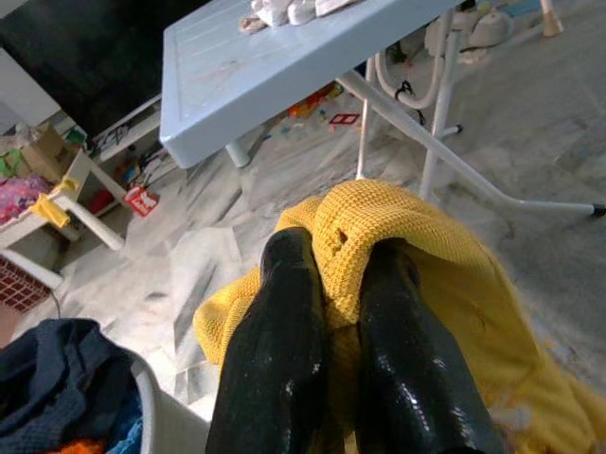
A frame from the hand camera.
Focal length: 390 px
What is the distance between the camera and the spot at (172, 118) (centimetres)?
47.0
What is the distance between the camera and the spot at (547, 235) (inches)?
35.8
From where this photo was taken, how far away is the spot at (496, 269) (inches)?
4.2
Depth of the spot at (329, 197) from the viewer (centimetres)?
8.5
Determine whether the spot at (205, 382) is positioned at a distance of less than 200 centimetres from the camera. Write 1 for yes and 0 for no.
1
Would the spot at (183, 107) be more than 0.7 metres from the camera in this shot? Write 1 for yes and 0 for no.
0
